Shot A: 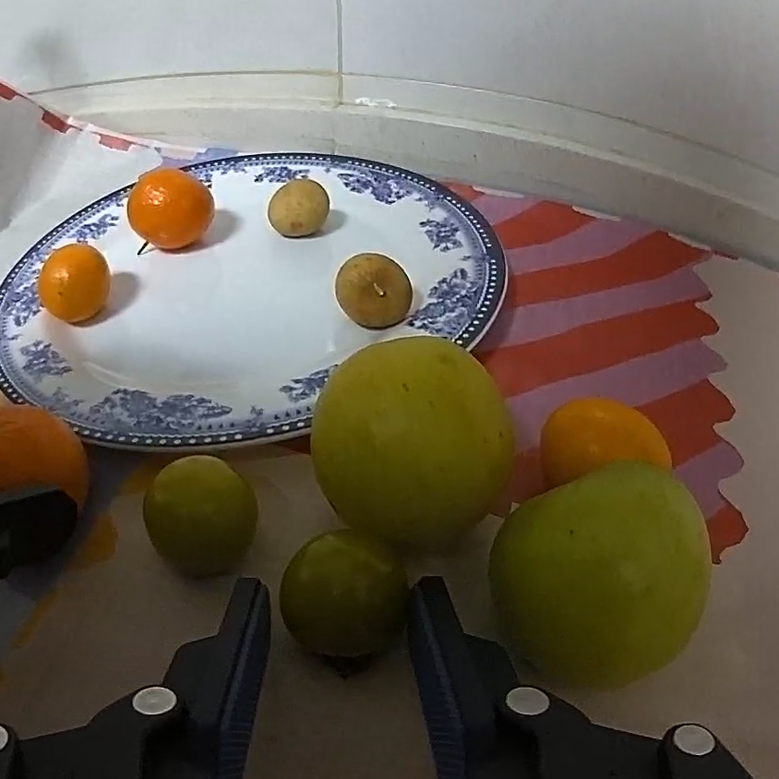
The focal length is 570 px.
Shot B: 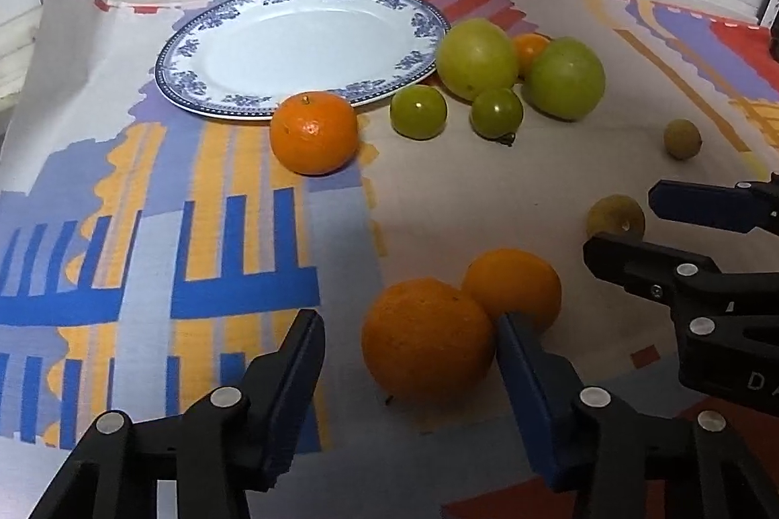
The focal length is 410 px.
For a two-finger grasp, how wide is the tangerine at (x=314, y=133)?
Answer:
Just about 41 mm.
